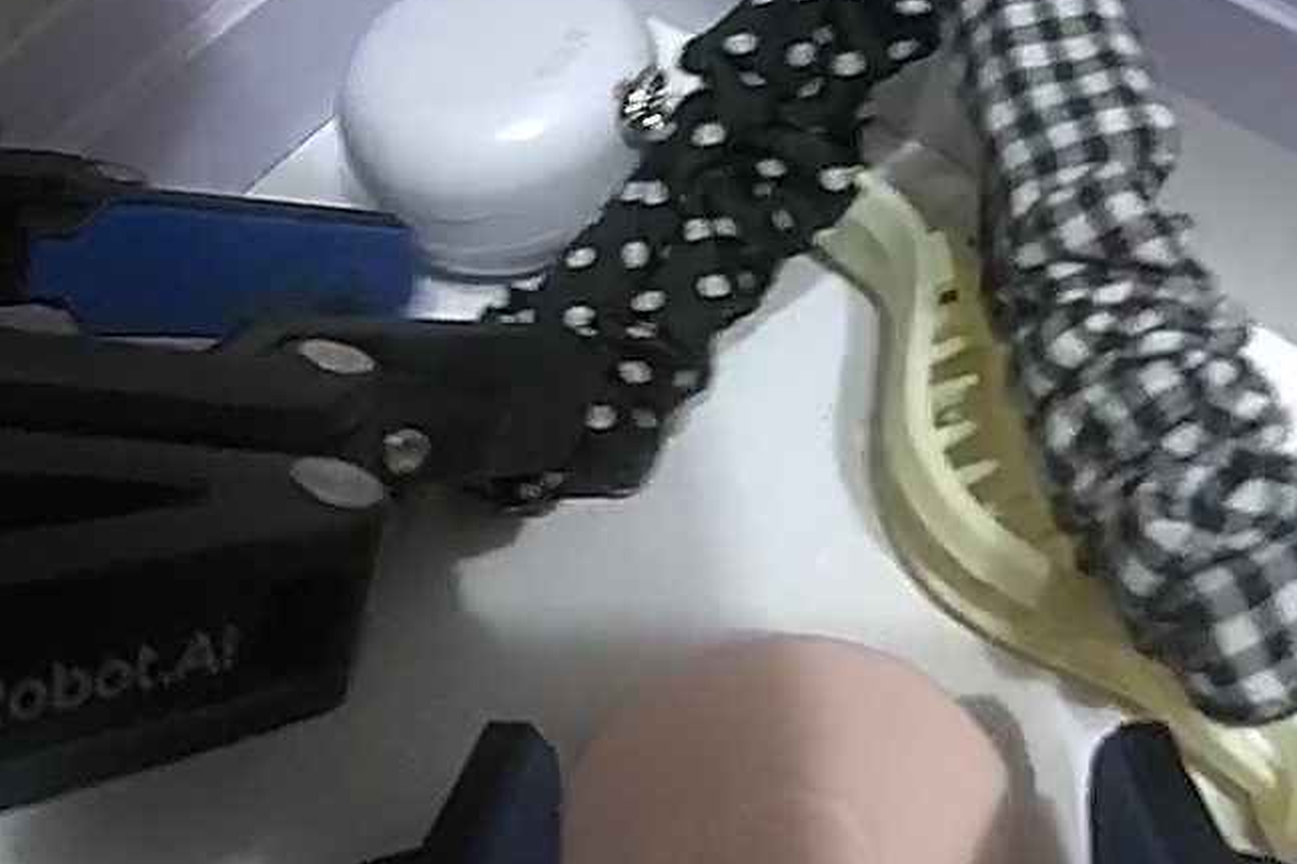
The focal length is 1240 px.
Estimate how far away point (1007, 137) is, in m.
0.137
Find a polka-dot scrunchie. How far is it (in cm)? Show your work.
Pixel: (758, 157)
Edge pixels: (641, 152), (789, 260)
Apparent size = √((789 - 641)² + (260 - 152)²) = 183 px
Actual size ≈ 2.4 cm
Distance = focal length × actual size / apparent size = 1240 × 2.4 / 183 = 16.3 cm
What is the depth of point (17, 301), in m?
0.125
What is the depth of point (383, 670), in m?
0.157
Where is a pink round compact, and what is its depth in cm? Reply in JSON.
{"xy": [792, 844], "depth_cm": 12.2}
